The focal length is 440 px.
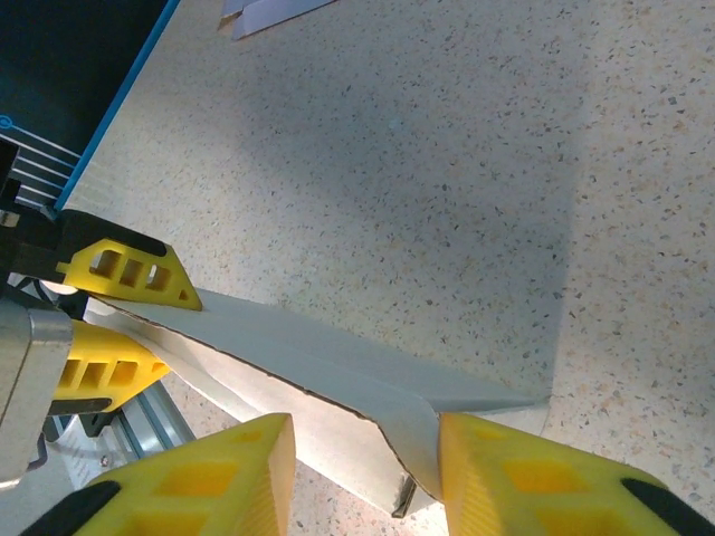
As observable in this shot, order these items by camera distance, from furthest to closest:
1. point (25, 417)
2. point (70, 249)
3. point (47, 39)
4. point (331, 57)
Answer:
point (47, 39) → point (331, 57) → point (70, 249) → point (25, 417)

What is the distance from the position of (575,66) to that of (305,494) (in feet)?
0.998

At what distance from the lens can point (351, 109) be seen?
344 mm

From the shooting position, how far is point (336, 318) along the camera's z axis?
0.295m

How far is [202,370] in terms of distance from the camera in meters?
0.159

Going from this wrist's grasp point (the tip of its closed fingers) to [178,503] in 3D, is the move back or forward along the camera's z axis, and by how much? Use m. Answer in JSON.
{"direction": "back", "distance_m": 0.034}

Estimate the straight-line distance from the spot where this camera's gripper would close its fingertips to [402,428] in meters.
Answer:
0.008

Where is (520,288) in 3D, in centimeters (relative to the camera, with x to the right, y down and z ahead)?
(8.6, 0.9, 23.4)

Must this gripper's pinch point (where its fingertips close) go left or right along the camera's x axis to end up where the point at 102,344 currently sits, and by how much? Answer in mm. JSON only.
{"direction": "left", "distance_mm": 98}

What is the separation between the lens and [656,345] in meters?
0.194

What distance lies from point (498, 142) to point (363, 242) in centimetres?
10.7

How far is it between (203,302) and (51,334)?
0.408ft

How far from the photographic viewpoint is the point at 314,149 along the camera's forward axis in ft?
1.164

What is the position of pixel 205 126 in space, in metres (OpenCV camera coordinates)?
(-0.163, -0.154, 0.459)

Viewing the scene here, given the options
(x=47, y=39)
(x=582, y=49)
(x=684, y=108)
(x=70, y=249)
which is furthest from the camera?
(x=47, y=39)

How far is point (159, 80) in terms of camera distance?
0.553 metres

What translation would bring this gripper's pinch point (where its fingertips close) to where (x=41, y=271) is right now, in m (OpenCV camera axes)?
(-0.106, -0.035, 0.049)

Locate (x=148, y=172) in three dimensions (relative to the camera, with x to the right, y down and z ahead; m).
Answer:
(-0.243, -0.115, 0.501)

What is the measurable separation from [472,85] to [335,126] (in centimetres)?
11.2

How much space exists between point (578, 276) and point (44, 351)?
8.66 inches

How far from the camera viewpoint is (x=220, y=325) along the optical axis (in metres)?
0.169

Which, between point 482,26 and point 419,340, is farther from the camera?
point 482,26

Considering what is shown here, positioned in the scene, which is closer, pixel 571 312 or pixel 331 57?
pixel 571 312

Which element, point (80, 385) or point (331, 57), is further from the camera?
point (331, 57)

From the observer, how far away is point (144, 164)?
50.9 cm

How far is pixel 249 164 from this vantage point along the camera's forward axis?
1.302 ft
